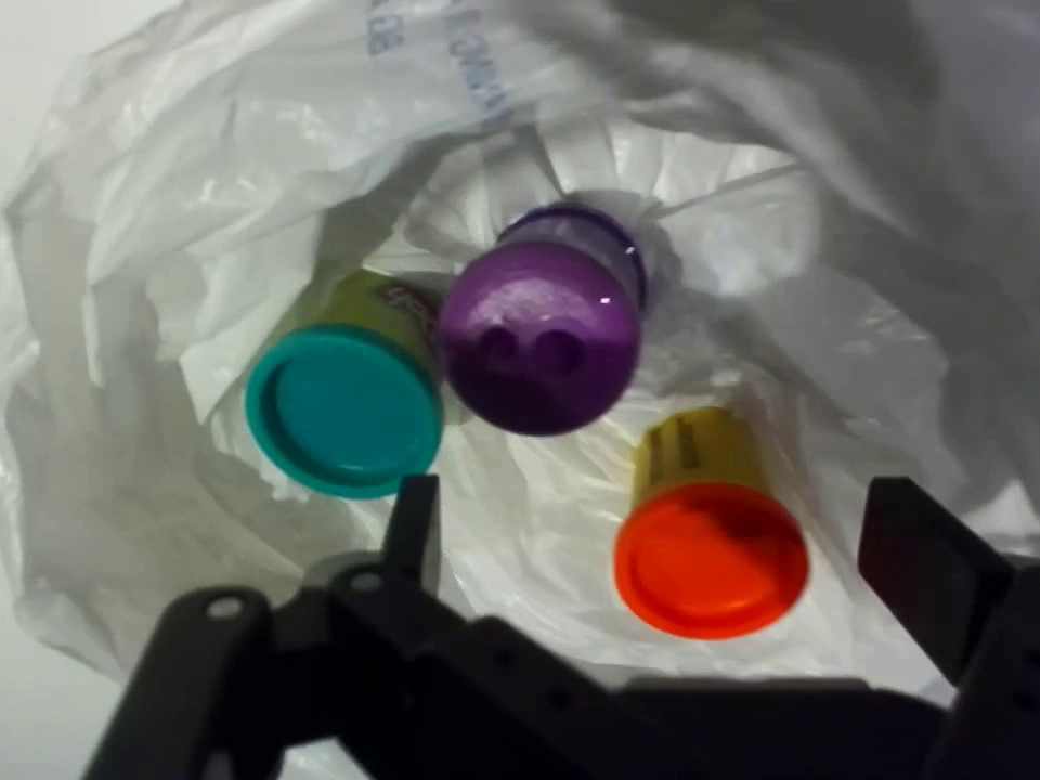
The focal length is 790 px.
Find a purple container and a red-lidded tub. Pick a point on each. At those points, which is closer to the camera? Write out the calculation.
Purple container: pixel (540, 336), depth: about 17.1 cm
Red-lidded tub: pixel (711, 558), depth: about 21.4 cm
Depths: 17.1 < 21.4
Closer: purple container
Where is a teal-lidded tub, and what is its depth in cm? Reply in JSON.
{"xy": [343, 412], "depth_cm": 20.5}
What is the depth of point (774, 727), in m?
0.089
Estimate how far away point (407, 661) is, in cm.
9.4
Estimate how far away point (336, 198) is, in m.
0.149
